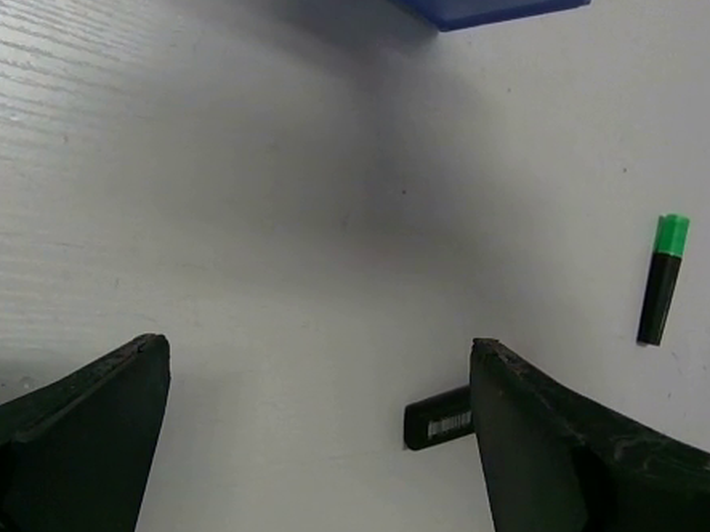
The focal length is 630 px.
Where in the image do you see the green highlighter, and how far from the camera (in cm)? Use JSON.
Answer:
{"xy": [662, 281], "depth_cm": 50.4}

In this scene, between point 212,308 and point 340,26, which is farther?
point 340,26

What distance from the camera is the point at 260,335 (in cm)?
25.7

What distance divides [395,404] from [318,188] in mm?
119

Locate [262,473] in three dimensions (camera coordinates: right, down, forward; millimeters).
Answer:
(-40, 88, 265)

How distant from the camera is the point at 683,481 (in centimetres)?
6.4

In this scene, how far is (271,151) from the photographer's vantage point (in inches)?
9.89

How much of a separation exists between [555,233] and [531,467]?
32.4 centimetres

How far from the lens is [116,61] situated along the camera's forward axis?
0.675 feet

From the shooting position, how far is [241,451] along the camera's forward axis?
256 mm

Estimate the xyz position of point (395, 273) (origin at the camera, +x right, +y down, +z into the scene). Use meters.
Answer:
(0.019, 0.004, 0.307)

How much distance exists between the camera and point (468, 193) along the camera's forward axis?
0.340 meters

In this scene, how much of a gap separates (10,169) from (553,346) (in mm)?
341

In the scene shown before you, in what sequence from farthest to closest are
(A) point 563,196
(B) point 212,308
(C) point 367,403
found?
(A) point 563,196 > (C) point 367,403 > (B) point 212,308

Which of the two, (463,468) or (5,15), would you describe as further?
(463,468)

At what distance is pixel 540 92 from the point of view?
37.6 centimetres

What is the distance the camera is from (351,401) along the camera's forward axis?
0.296 meters

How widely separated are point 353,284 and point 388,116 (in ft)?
0.261
